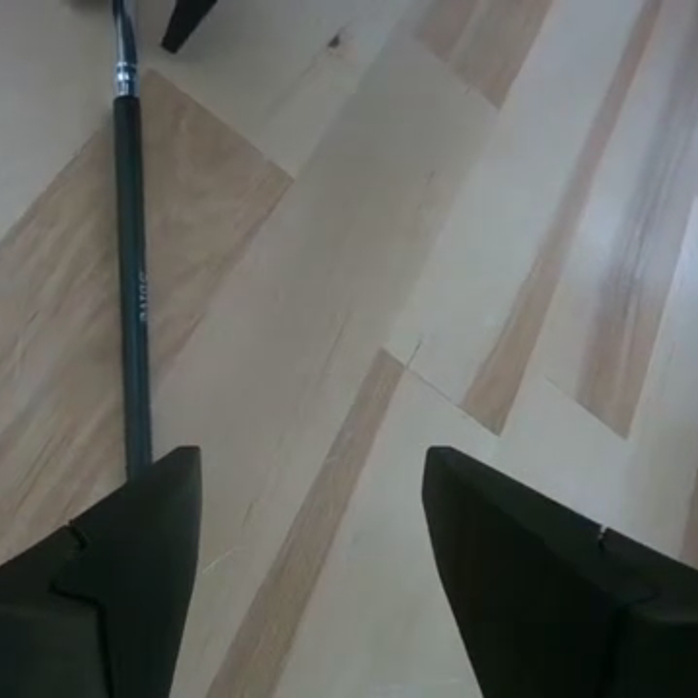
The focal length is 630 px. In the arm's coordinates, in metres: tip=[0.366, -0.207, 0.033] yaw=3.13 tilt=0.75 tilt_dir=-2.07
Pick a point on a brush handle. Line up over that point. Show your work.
Brush handle: pixel (129, 133)
Where the gripper would land: (241, 486)
Offset right in the picture ≈ -0.032 m
Offset up in the picture ≈ 0.084 m
Picture right, in the arm's axes = (cos(yaw), sin(yaw)) = (cos(3.13), sin(3.13)) = (-1.000, 0.012)
Picture up, in the arm's axes = (-sin(yaw), cos(yaw)) = (-0.012, -1.000)
Move = offset right × picture right + offset up × picture up = -0.032 × (-1.000, 0.012) + 0.084 × (-0.012, -1.000) = (0.031, -0.084) m
Goal = tip + move = (0.366, -0.207) + (0.031, -0.084) = (0.397, -0.291) m
Length of the move = √(0.031² + (-0.084)²) = 0.090 m
Lined up to begin with (within 0.02 m)? 0.090 ≥ 0.02, so no
